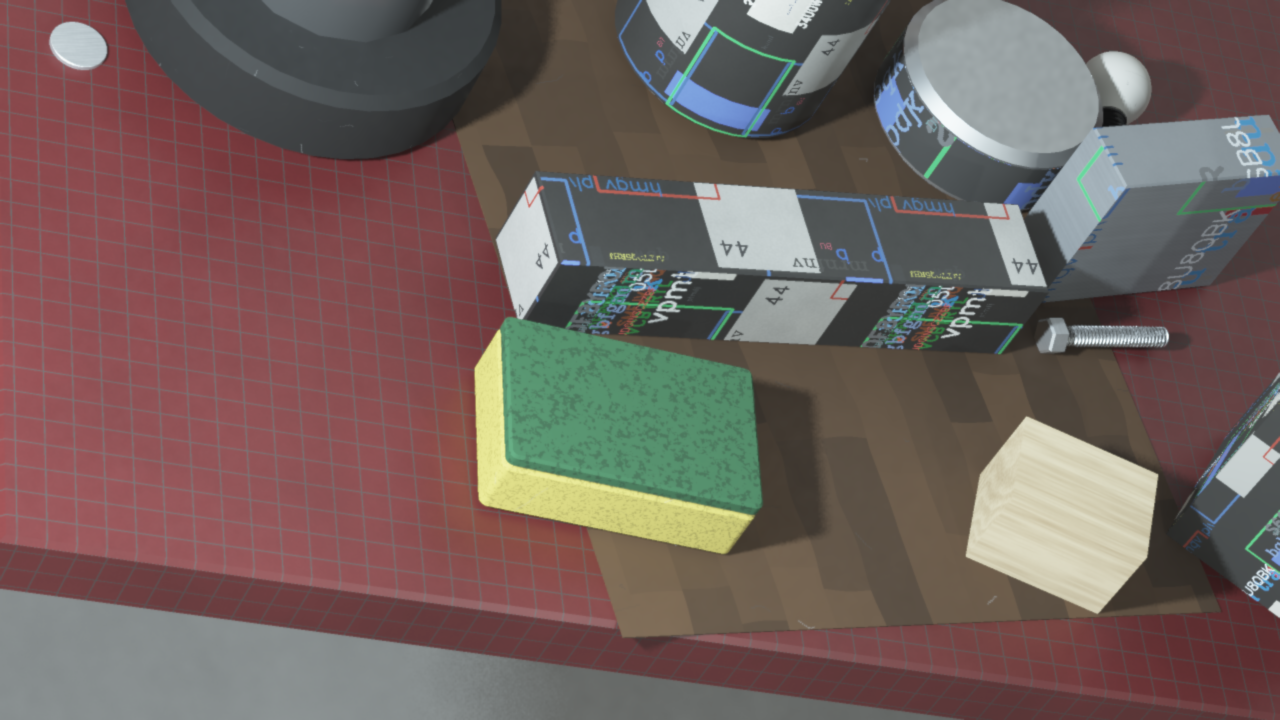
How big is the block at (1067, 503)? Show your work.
Actual size ≈ 5.4 cm
Opposite edges: (1033, 584), (1093, 446)
Size in the image = √((1093 − 1033)² + (584 − 446)²) = 150 px
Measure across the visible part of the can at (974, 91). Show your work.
Actual size ≈ 8.0 cm
Opposite edges: (903, 31), (1062, 166)
Size in the image = √((1062 − 903)² + (166 − 31)²) = 209 px
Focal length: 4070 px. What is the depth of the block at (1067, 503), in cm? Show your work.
Distance = focal length × actual size ÷ size in the image = 4070 × 5.4 ÷ 150 = 146.5 cm
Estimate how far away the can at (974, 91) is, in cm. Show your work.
Distance = focal length × actual size ÷ size in the image = 4070 × 8.0 ÷ 209 = 155.8 cm
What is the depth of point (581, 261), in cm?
140.0
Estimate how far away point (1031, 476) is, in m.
1.429
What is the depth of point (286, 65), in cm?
140.7
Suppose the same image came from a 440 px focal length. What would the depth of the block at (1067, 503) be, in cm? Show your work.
Distance = focal length × actual size ÷ size in the image = 440 × 5.4 ÷ 150 = 15.8 cm
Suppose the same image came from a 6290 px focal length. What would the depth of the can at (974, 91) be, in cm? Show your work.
Distance = focal length × actual size ÷ size in the image = 6290 × 8.0 ÷ 209 = 240.8 cm
